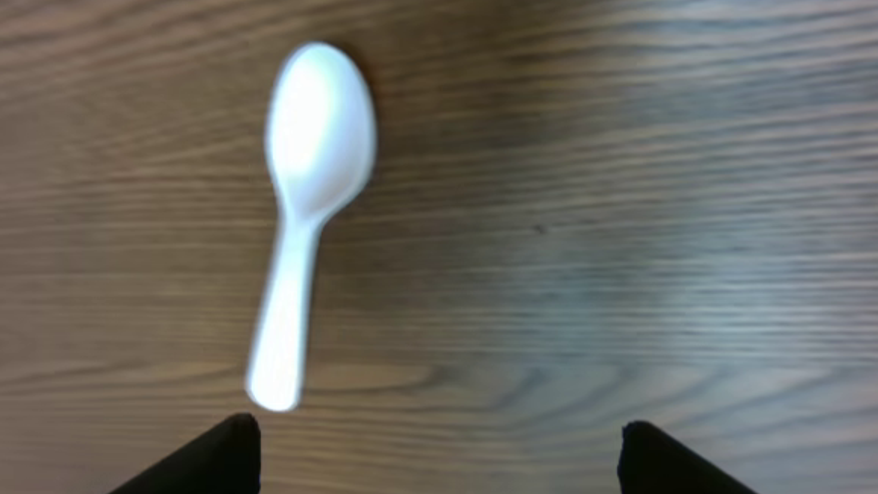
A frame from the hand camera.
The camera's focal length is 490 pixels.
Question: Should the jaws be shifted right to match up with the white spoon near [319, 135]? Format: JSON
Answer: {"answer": false}

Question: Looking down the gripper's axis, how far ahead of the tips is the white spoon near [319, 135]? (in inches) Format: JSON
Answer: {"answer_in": 3.1}

